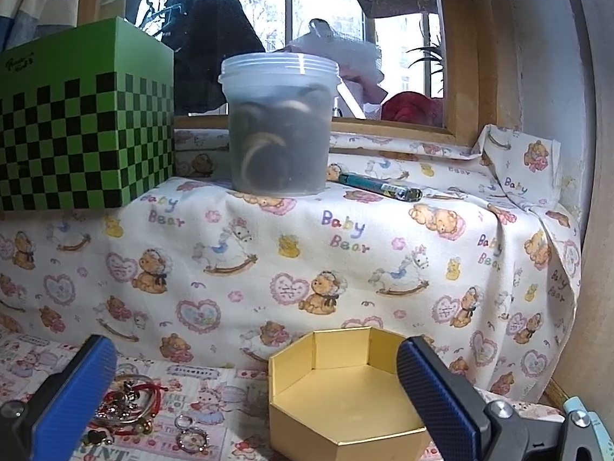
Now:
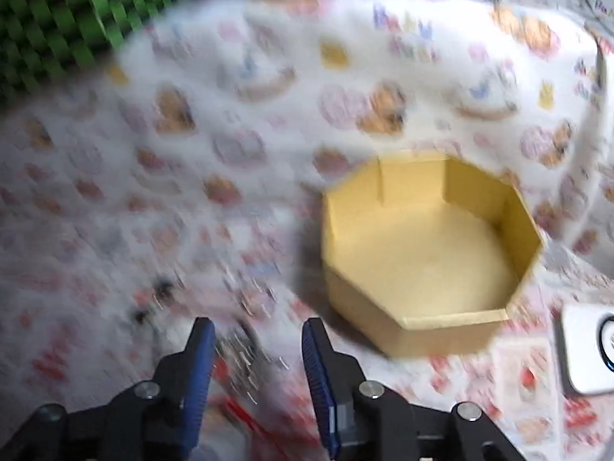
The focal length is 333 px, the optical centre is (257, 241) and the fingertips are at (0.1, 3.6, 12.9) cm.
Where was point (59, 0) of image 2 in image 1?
[94, 145]
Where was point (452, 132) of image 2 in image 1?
[375, 309]
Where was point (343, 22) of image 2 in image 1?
[300, 221]
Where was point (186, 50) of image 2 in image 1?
[176, 224]
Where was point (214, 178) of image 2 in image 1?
[172, 338]
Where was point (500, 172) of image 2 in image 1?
[415, 337]
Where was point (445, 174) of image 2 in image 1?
[369, 342]
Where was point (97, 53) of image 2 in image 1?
[108, 205]
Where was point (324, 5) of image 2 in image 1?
[287, 207]
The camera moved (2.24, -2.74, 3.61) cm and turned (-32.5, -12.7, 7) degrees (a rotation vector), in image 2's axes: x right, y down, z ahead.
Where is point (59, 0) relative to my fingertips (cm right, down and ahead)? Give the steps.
Same point in image 1: (94, 145)
Lens distortion: too large to triangulate
Estimated depth ~ 11.8 cm
Right of the camera ~ -10.5 cm
Down from the camera ~ -12.8 cm
Offset = (right, down, depth) - fingertips = (-10.5, -12.8, 11.8) - (0.1, 3.6, 12.9) = (-10.6, -16.4, -1.1) cm
Would the fingertips close on that exact spot? no
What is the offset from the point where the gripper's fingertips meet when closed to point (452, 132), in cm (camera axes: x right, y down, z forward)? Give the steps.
Same point in image 1: (375, 309)
Lens distortion: too large to triangulate
Estimated depth ~ 17.3 cm
Right of the camera ~ 12.1 cm
Down from the camera ~ -6.8 cm
Offset = (right, down, depth) - fingertips = (12.1, -6.8, 17.3) - (0.1, 3.6, 12.9) = (12.0, -10.4, 4.4) cm
Would the fingertips close on that exact spot? no
